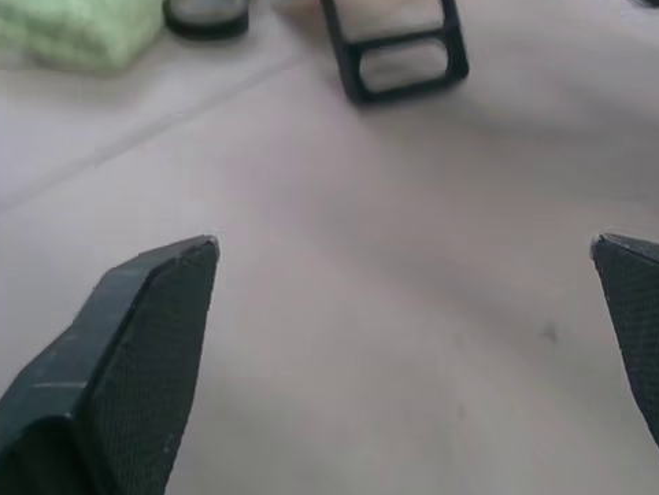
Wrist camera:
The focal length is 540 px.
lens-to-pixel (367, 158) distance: 10 inches.
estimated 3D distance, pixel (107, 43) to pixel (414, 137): 7 inches.
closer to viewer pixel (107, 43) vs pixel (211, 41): Pixel (107, 43).
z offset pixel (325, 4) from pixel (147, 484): 8 inches.
